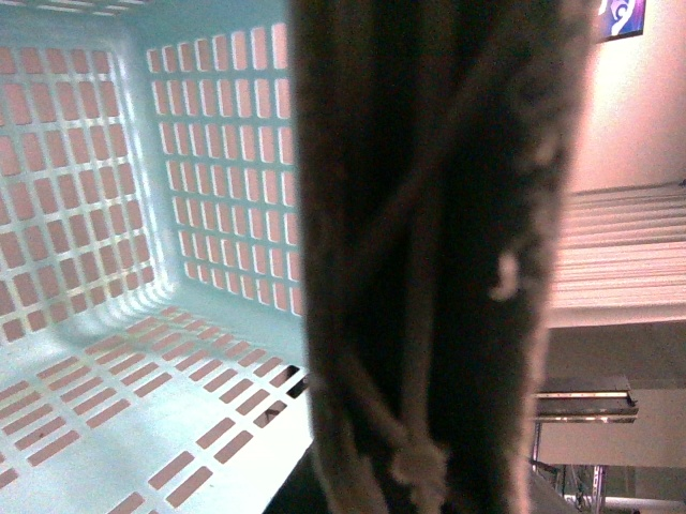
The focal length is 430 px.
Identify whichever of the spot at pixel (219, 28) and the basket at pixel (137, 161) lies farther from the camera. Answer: The basket at pixel (137, 161) is the more distant one.
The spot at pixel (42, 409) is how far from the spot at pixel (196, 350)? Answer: Estimated: 9.0cm.
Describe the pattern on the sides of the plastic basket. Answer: a grid of rectangular holes
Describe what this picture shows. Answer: A blurry dark brown object fills the middle of the view, with a pale blue-green slotted plastic basket on the left and a pinkish wall with pale horizontal bands on the right.
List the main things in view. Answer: pale blue-green plastic basket, blurry dark brown object, pinkish wall, pale horizontal bands, metallic items
